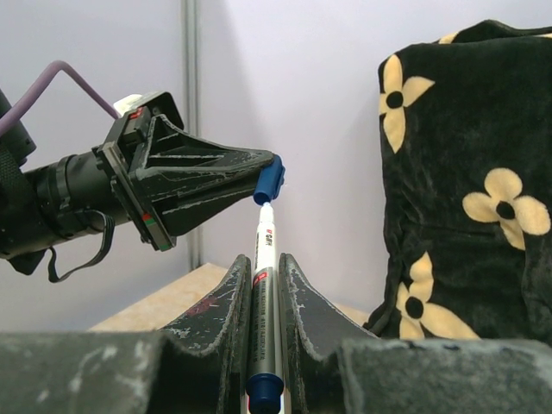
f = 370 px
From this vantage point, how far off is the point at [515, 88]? Roughly 47.0cm
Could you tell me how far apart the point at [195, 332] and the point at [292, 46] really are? Roughly 80.8cm
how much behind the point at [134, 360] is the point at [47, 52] Roughly 59.0cm
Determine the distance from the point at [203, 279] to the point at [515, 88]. Roughly 76.1cm
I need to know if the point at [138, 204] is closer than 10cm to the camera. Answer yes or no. No
